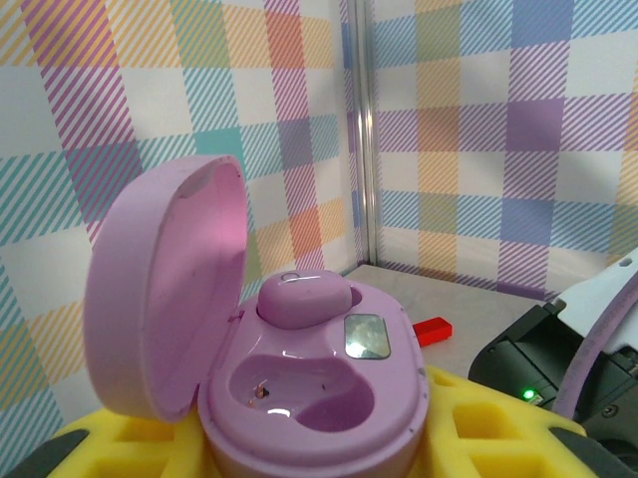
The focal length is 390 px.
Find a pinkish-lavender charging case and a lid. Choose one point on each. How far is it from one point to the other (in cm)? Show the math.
Pinkish-lavender charging case: at (302, 375), depth ≈ 7.0 cm
Lid: at (164, 281), depth ≈ 6.9 cm
Difference across the image ≈ 3.0 cm
Depth difference = 7.0 − 6.9 = 0.1 cm
Total distance = √(difference across the image² + depth difference²) = √(3.0² + 0.1²) = 3.0 cm
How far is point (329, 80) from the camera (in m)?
0.791
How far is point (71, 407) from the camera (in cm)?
47.9
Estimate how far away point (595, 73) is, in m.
0.611
